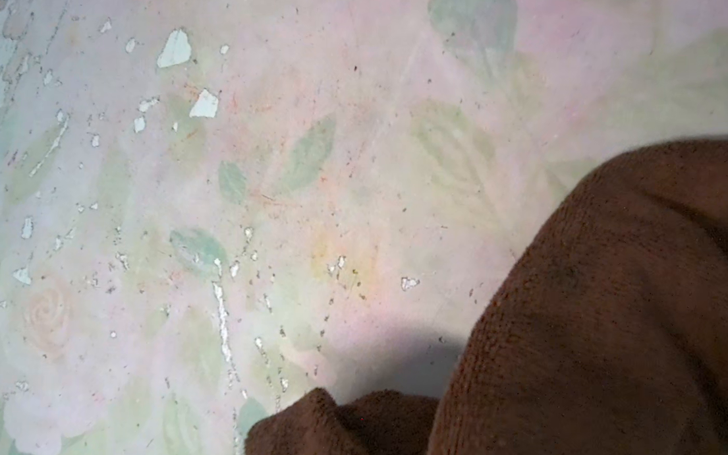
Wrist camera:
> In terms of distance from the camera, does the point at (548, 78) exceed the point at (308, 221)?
no
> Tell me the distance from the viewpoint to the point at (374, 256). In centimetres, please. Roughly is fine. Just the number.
17
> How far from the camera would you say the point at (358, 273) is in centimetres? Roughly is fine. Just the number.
17
